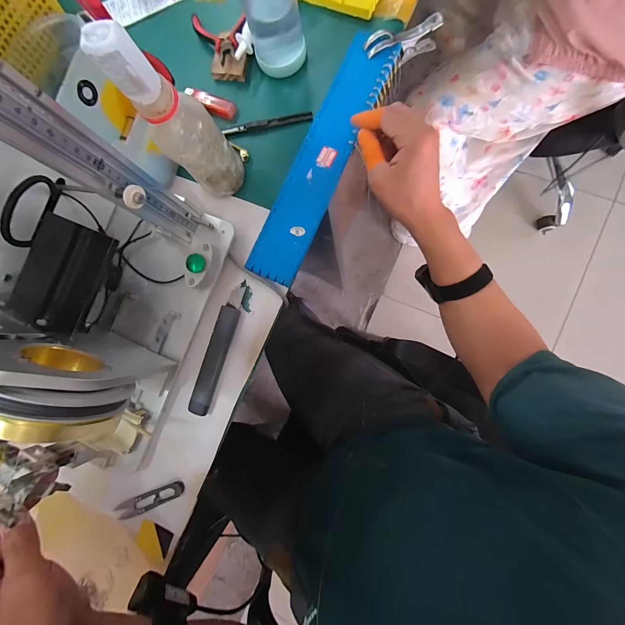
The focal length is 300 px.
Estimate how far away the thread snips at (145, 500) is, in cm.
39.1
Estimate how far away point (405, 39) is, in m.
0.387
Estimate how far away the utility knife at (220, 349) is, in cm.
39.3
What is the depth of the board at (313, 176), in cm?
38.8
